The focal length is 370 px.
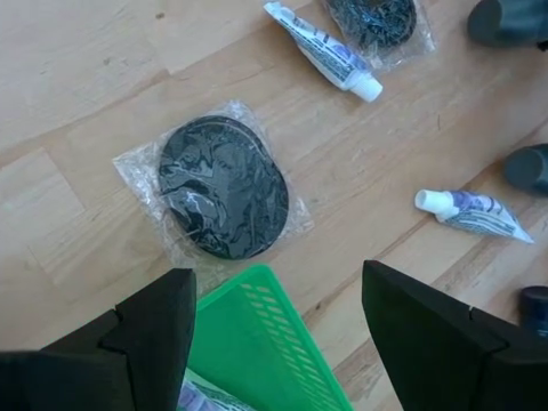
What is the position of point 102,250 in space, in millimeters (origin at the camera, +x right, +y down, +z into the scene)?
(-107, 28, 221)

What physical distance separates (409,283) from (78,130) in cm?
21.0

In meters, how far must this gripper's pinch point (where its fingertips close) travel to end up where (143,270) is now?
0.147

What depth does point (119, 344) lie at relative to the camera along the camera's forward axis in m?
0.059

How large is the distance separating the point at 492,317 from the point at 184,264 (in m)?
0.192

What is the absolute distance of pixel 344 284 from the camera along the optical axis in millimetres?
277

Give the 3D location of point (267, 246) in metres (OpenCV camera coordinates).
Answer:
(-0.005, 0.028, 0.252)

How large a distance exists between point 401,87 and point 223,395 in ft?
0.857

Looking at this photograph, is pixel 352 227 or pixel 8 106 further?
pixel 352 227

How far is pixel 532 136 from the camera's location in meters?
0.348

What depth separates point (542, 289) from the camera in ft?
1.075

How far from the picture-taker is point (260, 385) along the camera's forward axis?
25.1 centimetres

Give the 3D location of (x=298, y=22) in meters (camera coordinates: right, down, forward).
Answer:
(0.016, -0.123, 0.251)

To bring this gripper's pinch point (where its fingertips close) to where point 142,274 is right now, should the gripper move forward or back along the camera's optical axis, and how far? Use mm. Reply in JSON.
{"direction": "forward", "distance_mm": 119}

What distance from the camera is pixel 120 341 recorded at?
0.060 meters

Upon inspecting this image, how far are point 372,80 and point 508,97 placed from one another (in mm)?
150

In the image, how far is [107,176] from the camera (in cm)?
22.4

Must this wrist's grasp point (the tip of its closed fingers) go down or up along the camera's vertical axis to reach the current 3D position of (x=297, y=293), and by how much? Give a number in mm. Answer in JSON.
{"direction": "down", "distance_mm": 43}

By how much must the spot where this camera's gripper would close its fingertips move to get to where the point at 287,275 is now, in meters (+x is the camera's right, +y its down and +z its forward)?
(0.008, 0.029, 0.152)

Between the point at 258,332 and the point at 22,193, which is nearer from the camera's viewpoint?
the point at 22,193

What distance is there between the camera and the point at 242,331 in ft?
0.814

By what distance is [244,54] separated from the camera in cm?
25.8

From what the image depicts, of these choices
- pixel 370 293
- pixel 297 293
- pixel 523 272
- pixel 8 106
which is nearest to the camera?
pixel 370 293

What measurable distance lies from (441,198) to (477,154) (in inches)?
2.66

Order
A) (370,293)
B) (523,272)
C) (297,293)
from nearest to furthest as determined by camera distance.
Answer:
(370,293)
(297,293)
(523,272)

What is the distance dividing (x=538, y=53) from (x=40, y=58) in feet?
1.342

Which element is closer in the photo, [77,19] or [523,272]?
[77,19]
